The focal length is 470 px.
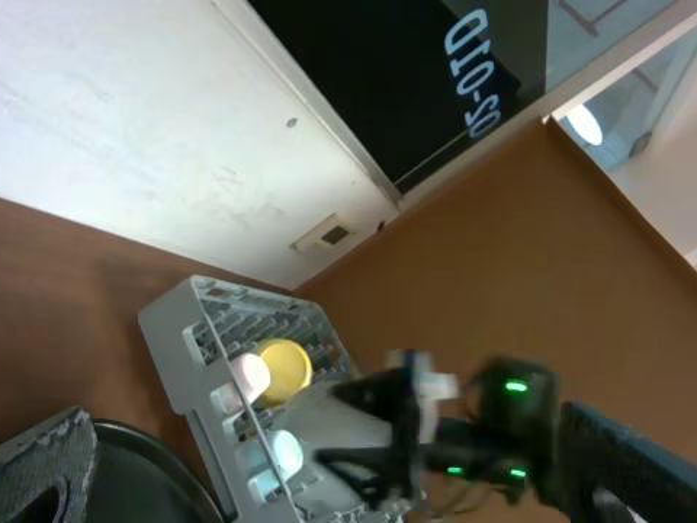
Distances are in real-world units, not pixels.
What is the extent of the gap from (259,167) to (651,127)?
1.95 m

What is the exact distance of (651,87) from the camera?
6.148 ft

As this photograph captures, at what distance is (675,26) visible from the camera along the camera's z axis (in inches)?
44.34

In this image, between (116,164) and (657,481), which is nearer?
(657,481)

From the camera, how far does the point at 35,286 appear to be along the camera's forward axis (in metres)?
0.55

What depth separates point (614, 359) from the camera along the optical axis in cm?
100.2

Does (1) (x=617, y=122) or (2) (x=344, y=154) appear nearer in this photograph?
(2) (x=344, y=154)

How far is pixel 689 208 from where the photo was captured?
2.05 metres

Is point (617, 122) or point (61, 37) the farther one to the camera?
point (617, 122)

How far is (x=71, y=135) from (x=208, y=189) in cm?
24.4

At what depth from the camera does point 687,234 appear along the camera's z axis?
203.1cm

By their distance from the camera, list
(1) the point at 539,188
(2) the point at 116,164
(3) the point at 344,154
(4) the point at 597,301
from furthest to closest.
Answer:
(1) the point at 539,188
(4) the point at 597,301
(3) the point at 344,154
(2) the point at 116,164

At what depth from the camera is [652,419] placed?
0.95 metres

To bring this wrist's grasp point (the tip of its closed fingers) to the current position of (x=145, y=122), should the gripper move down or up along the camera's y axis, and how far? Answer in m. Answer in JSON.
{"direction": "up", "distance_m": 0.216}

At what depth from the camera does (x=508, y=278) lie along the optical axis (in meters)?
1.12

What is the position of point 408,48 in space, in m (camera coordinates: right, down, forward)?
(0.103, -0.365, 0.813)

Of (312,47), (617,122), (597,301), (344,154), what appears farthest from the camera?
(617,122)

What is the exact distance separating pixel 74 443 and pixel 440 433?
0.43m

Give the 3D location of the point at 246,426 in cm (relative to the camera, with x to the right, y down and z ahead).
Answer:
(-13.1, 21.1, 59.8)

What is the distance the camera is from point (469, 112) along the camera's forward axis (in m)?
1.09

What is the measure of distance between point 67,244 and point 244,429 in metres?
0.35

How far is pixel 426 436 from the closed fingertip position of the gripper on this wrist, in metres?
0.39

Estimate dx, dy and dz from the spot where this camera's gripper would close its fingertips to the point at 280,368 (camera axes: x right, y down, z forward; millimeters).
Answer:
(-103, 136, 653)

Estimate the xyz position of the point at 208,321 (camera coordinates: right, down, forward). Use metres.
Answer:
(-0.192, 0.083, 0.638)

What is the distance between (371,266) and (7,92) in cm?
89.8

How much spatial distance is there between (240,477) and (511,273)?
78.8 centimetres

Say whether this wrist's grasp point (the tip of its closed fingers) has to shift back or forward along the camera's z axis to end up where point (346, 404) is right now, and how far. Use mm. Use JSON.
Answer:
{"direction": "forward", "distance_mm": 449}
